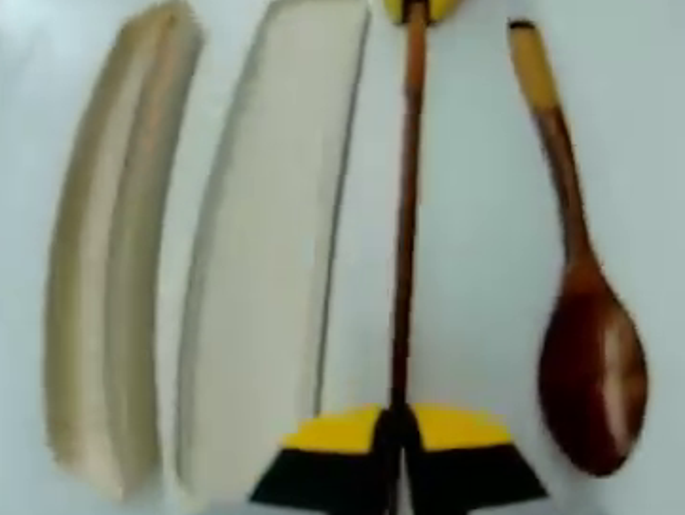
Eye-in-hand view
Question: depth from camera for the spot at pixel (x=148, y=388)
Answer: approximately 5.6 inches

Question: camera to the spot at pixel (x=587, y=447) distance pls
Answer: approximately 3.6 inches

Question: Depth of the spot at pixel (x=186, y=29) from the viewer?
Answer: approximately 6.8 inches

Question: camera to the spot at pixel (x=684, y=92) distance pls
Answer: approximately 4.9 inches

